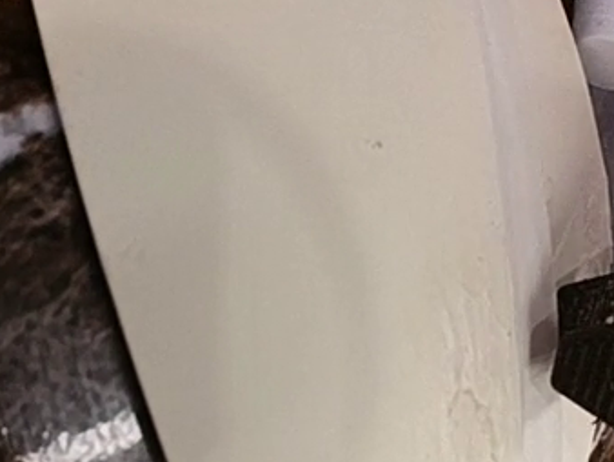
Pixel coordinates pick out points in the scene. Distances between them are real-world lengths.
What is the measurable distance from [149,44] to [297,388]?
0.180 ft

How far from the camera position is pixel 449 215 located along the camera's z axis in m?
0.122

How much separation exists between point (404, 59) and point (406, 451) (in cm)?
7.4

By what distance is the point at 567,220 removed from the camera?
164mm

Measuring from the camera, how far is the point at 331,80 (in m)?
0.099

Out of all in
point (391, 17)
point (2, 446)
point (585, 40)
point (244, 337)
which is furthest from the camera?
point (585, 40)

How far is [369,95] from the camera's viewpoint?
0.345 ft

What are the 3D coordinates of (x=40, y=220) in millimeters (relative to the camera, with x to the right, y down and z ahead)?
(-31, -2, 69)

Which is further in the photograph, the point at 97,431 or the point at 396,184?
the point at 396,184

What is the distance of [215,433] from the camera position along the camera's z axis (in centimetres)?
8.4

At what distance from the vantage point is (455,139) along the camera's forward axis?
0.124 meters

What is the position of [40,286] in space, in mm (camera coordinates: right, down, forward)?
(-31, 6, 68)

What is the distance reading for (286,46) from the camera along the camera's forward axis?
93mm

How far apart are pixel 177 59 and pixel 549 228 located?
0.368ft

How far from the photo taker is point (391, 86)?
10.9 cm

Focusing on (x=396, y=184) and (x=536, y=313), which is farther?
(x=536, y=313)

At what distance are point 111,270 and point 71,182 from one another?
1.2 centimetres

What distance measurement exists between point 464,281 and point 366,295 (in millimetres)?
31

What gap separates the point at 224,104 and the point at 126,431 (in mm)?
46

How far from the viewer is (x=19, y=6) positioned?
0.066 m

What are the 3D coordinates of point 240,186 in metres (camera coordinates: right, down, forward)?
(-0.009, -0.006, 0.087)

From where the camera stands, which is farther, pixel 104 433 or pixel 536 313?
pixel 536 313

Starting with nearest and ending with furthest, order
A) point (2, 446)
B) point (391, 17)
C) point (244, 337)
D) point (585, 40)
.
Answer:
1. point (2, 446)
2. point (244, 337)
3. point (391, 17)
4. point (585, 40)
